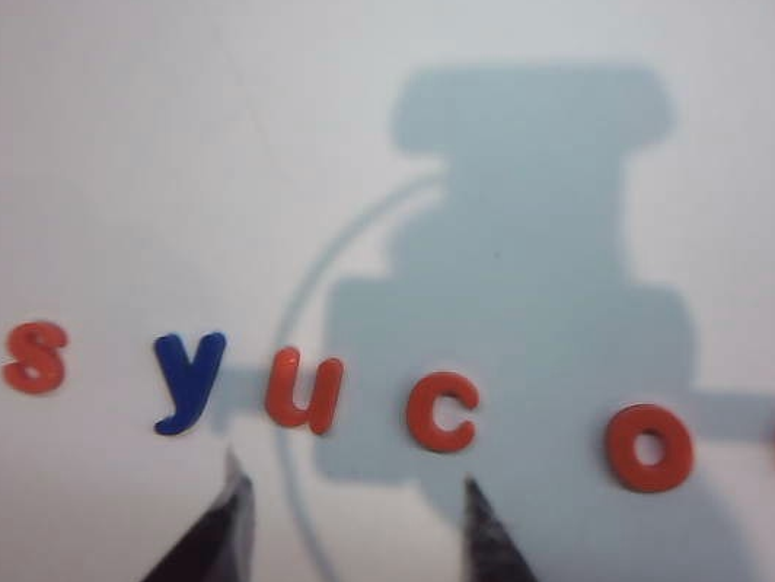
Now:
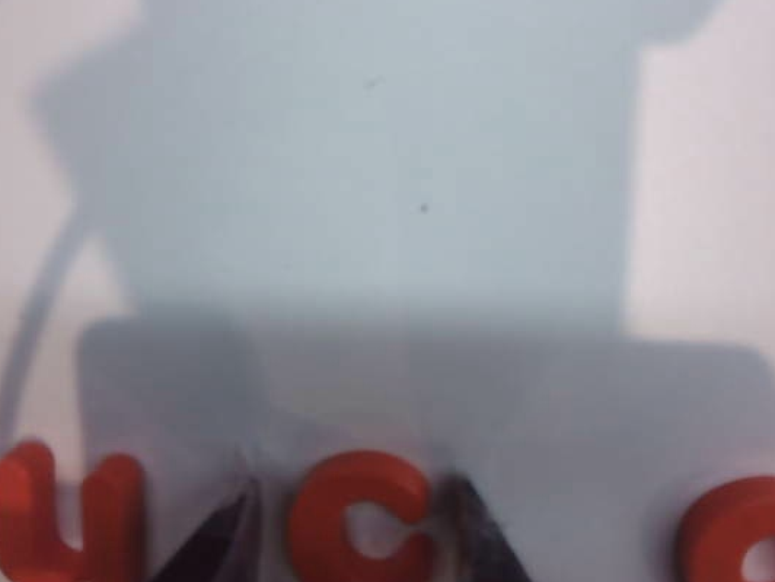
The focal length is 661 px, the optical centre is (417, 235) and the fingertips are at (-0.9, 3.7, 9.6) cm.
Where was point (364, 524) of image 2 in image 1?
[443, 409]
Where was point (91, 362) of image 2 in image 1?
[336, 303]
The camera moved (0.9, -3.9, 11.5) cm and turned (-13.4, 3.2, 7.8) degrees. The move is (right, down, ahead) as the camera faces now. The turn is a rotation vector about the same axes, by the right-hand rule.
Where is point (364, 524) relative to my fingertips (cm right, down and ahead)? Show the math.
Same point in image 1: (443, 409)
Lens distortion: small
Corrected for the turn = (443, 409) rotated by (13.4, -3.2, -7.8) degrees = (418, 248)
Shift in y = 248 - 524 = -276 px
Pixels from centre = 248 - 235 = 13 px
Depth = (focal length * move down - pixels from centre * move ahead) / shift = (661 * (-3.9) - 13 * 11.5) / (-276) = (-2577.9 - 149.5) / (-276) = -2727.4 / (-276) = 9.9 cm
Right of the camera = (x - centre x) * depth / focal length = (364 - 417) * 9.9 / 661 = -0.8 cm
Down from the camera = (y - centre y) * depth / focal length = (524 - 235) * 9.9 / 661 = 4.3 cm
From the fingertips = (right, down, depth) - fingertips = (-0.8, 4.3, 9.9) - (-0.9, 3.7, 9.6) = (0.1, 0.6, 0.3) cm
Between the fingers? yes
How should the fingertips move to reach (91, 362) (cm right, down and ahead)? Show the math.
Same point in image 1: (336, 303)
Lens distortion: small
Corrected for the turn = (336, 303) rotated by (13.4, -3.2, -7.8) degrees = (298, 161)
Shift in x = 298 - 91 = 207 px
Pixels from centre = 298 - 417 = -119 px
Depth = (focal length * move right - pixels from centre * move ahead) / shift = (661 * 0.9 - (-119) * 11.5) / 207 = (594.9 - (-1368.5)) / 207 = 1963.4 / 207 = 9.5 cm
Right of the camera = (x - centre x) * depth / focal length = (91 - 417) * 9.5 / 661 = -4.7 cm
Down from the camera = (y - centre y) * depth / focal length = (362 - 235) * 9.5 / 661 = 1.8 cm
From the fingertips = (right, down, depth) - fingertips = (-4.7, 1.8, 9.5) - (-0.9, 3.7, 9.6) = (-3.8, -1.9, -0.1) cm
Between the fingers? maybe
